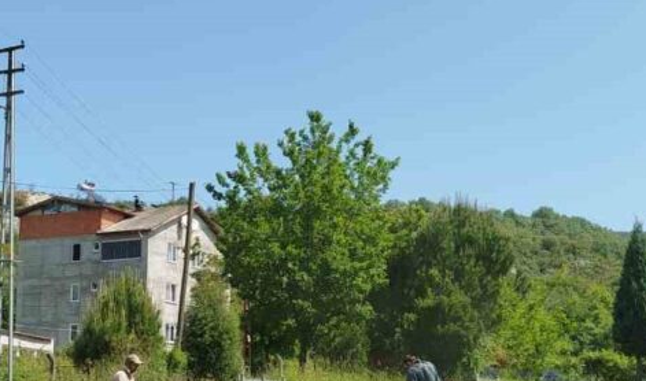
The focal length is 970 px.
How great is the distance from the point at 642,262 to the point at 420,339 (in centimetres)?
2302

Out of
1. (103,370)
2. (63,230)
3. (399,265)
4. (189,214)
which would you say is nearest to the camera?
(103,370)

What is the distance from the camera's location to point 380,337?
4485cm

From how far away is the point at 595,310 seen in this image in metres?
80.9

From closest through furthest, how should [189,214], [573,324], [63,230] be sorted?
[189,214] → [63,230] → [573,324]

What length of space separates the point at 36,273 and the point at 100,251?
5400 mm

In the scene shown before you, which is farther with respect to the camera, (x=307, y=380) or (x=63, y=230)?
(x=63, y=230)

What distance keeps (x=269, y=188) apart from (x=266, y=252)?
3.50 meters

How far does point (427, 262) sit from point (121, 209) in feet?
71.0

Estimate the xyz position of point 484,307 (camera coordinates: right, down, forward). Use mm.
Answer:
(7415, 5464, 45211)

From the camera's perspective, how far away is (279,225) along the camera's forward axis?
39.9 m

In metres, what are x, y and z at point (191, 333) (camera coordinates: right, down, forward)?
(-4.24, 4.61, 30.66)

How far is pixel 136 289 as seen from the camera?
28547 mm

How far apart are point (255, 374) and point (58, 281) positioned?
73.3ft

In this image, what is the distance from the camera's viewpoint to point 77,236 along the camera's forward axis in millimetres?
55363

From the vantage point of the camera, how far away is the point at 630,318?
61.9m

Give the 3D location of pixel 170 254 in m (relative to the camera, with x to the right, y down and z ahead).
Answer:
(-8.65, 3.62, 54.28)

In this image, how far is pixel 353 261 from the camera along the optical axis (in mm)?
40561

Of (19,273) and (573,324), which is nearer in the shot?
(19,273)

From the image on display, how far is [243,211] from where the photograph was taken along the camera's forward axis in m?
40.6

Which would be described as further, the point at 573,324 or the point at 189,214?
the point at 573,324

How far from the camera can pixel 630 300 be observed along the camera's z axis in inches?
2442

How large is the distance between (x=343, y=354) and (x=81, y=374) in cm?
1843
